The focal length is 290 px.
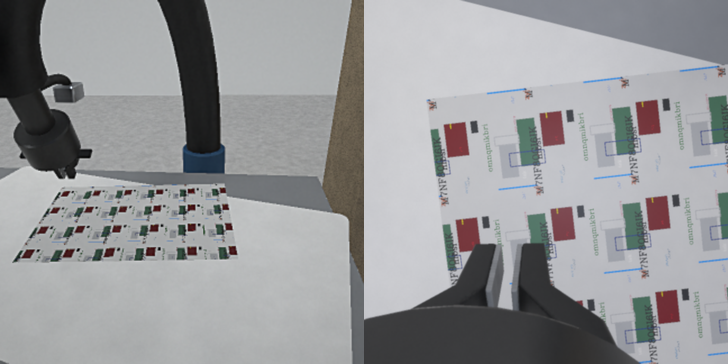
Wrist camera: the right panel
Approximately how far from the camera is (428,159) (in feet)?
0.552

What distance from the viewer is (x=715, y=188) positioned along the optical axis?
171mm

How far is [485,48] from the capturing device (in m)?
0.167

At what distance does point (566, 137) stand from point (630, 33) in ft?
0.230

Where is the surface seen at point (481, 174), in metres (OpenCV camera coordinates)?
(-0.037, -0.004, 0.169)

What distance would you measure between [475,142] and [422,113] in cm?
3.5

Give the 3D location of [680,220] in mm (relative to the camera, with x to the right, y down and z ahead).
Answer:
(78, 22, 172)

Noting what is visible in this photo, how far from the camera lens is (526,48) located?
167 mm

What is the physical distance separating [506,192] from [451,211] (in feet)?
0.112

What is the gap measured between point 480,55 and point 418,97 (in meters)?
0.043

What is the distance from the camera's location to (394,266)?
17.0cm

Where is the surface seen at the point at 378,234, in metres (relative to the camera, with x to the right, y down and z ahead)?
(-0.098, 0.031, 0.169)

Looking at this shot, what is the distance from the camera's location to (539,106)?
0.551 feet

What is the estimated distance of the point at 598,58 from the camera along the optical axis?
6.62 inches

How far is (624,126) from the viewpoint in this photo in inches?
6.66

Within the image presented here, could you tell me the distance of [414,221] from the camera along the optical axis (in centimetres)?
16.9
